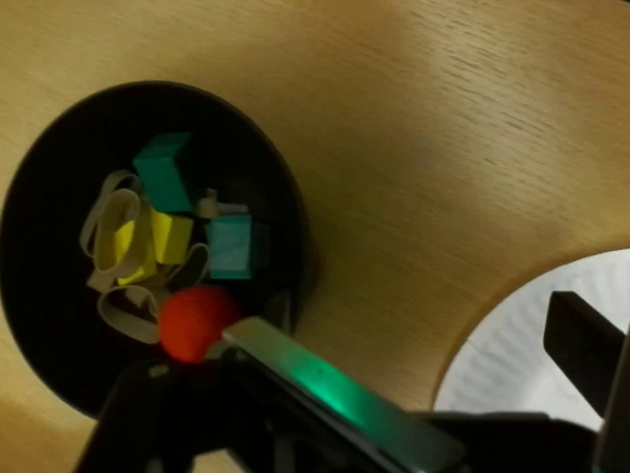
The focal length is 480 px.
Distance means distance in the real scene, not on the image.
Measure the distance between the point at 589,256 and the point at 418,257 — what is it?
8.7cm

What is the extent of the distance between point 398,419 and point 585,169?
21.9 centimetres

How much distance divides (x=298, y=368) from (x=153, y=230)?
0.660ft

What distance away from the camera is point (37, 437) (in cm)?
32.9

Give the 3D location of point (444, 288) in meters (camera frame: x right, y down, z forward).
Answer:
(0.072, 0.029, 0.265)

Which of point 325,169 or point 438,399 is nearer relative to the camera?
point 438,399

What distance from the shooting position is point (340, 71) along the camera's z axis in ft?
0.933

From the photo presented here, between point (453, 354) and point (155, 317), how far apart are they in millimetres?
178

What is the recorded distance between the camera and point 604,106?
24.6cm

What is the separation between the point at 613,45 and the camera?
24.5 centimetres

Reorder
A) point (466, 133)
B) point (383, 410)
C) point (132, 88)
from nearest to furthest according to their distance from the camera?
point (383, 410)
point (132, 88)
point (466, 133)

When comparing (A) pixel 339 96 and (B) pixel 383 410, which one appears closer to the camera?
(B) pixel 383 410

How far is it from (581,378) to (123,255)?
22.6 centimetres

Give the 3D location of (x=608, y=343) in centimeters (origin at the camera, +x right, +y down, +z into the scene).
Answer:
(7.8, 2.8, 12.5)

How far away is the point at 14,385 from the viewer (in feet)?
1.098

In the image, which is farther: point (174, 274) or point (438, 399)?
point (174, 274)

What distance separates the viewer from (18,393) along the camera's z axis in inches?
13.14

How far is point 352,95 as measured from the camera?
0.926 ft

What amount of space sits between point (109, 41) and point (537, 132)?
0.900 feet

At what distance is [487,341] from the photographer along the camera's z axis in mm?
250

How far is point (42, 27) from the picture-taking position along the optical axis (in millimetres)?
338

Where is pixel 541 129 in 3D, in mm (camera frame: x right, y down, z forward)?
(121, -57, 254)

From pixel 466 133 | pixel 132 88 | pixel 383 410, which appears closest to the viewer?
pixel 383 410
